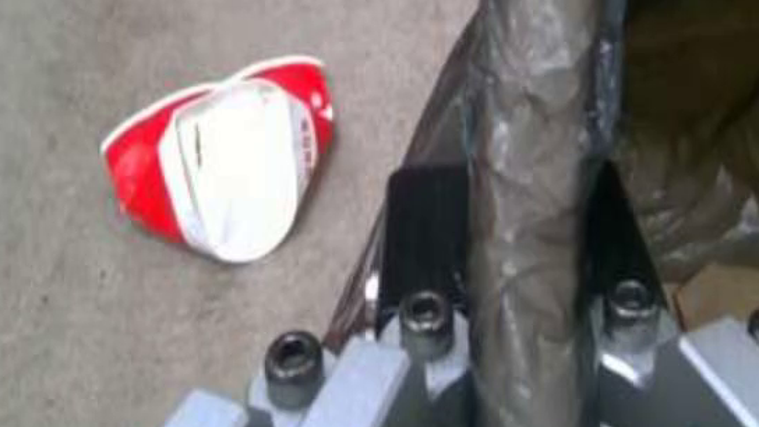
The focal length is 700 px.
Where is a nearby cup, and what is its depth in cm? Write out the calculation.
Position in the image: (225, 155)
Edge pixels: (122, 208), (332, 135)
Size in the image = √((332 - 122)² + (208 - 135)²) = 222 px
Physical size ≈ 14.4 cm
Distance from the camera = focal length · physical size / size in the image = 700 · 14.4 / 222 = 45.4 cm
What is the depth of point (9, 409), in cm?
40.1
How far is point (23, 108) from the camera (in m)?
0.515
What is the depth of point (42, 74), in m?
0.533
